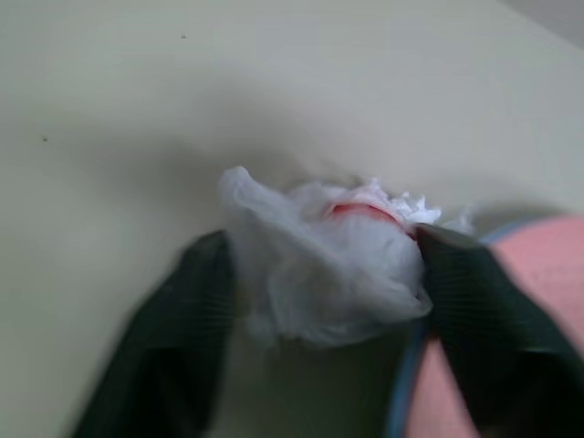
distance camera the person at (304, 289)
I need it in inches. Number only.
person not found
